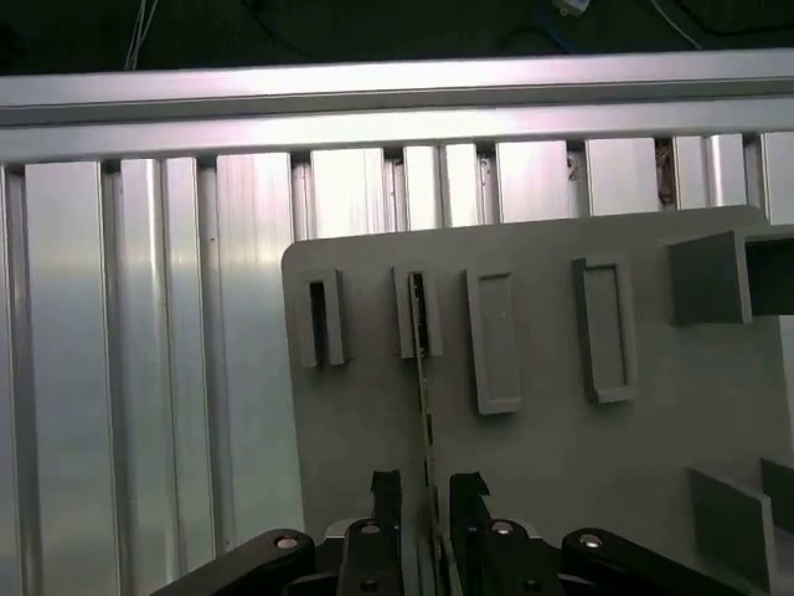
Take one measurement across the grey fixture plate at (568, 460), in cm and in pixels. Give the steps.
Real span: about 20.6 cm
Edges: (297, 420), (783, 382)
Apparent span = sqrt((783 - 297)^2 + (420 - 382)^2) = 487 px
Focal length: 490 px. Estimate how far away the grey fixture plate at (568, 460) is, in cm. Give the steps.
Distance = focal length * real span / apparent span = 490 * 20.6 / 487 = 20.7 cm
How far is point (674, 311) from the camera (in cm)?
20.4
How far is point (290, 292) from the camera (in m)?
0.20
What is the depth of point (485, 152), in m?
0.22
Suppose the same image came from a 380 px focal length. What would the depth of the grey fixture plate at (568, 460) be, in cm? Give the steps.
Distance = focal length * real span / apparent span = 380 * 20.6 / 487 = 16.1 cm
